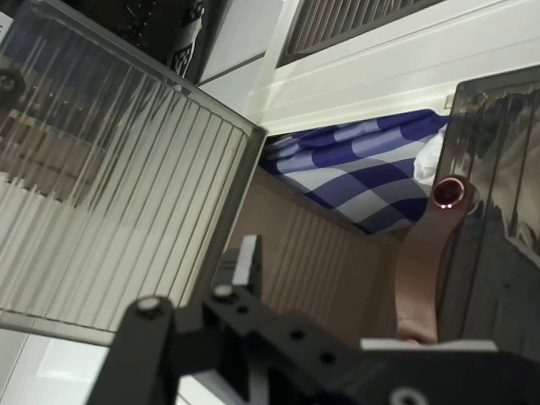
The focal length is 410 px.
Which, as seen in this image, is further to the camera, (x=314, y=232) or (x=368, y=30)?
(x=314, y=232)

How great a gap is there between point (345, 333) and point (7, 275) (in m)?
0.345

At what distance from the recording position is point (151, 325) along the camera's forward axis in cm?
10.1

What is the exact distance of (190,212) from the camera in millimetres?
347

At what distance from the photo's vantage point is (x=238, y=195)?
0.368m

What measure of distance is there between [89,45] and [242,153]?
5.56 inches

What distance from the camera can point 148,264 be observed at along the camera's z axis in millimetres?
328

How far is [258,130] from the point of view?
36.5cm

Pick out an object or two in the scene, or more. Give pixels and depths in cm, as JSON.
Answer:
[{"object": "brownish-red strap handle", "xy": [422, 270], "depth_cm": 17.9}]

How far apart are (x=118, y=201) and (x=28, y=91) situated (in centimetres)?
9.1

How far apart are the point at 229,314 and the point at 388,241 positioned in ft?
1.376

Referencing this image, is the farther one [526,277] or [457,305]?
[457,305]

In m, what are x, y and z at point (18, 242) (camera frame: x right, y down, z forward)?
(-0.161, 0.026, 0.277)

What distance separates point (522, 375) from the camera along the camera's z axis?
8.5cm

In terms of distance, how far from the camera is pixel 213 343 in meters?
0.114

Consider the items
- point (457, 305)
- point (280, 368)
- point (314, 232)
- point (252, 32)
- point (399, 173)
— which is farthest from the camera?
point (252, 32)

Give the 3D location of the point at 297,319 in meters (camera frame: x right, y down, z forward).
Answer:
(0.007, 0.027, 0.096)

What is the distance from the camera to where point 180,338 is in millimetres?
109
